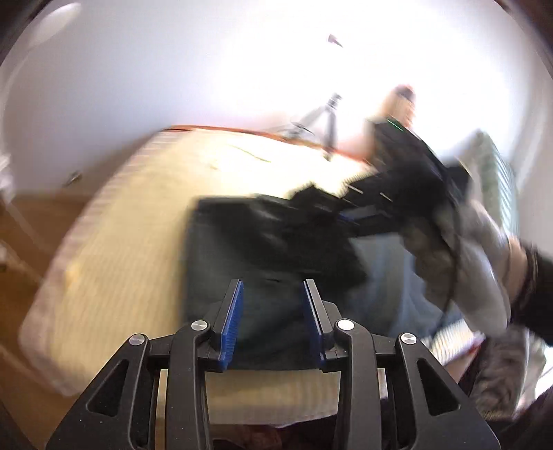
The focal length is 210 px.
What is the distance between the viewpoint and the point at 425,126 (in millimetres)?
589

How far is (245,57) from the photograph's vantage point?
1.477 feet

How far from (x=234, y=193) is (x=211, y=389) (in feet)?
0.929

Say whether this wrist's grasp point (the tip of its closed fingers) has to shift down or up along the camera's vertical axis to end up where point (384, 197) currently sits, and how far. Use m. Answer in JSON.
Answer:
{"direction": "up", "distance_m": 0.061}

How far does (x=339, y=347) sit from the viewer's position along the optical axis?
6.8 cm

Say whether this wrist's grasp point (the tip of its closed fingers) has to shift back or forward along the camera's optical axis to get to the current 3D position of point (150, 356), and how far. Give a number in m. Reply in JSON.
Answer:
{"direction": "back", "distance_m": 0.072}

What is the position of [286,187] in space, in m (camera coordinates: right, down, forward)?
(0.026, -0.076, 0.390)

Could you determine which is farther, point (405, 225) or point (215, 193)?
point (215, 193)

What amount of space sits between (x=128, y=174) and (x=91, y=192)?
626 millimetres

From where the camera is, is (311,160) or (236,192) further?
(311,160)

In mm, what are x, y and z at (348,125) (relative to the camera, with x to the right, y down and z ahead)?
(247, -332, 604)

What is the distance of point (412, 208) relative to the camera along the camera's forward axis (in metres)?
0.153

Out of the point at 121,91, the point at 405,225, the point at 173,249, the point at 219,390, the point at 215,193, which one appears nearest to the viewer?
the point at 219,390

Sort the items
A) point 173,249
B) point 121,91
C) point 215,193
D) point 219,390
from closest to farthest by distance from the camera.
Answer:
1. point 219,390
2. point 173,249
3. point 215,193
4. point 121,91

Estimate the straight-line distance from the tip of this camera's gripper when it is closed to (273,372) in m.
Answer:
0.096

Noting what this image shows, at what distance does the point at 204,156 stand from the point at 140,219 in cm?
21.4

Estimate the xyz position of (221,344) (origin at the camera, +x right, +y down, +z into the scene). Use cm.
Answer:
(-1.9, 4.2, 6.7)

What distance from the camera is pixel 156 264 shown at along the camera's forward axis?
0.216 metres

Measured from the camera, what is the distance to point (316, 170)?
1.565ft

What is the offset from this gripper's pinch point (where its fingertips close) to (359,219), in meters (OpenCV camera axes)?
(0.080, -0.043, 0.054)

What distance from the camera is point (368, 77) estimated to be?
1.589 feet

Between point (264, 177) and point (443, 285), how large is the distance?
0.344 metres

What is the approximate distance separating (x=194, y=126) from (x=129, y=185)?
347 mm

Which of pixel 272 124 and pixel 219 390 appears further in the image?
pixel 272 124

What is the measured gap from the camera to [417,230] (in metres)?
0.158

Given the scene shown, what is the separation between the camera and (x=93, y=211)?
0.247 metres

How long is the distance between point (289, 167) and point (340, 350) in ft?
1.401
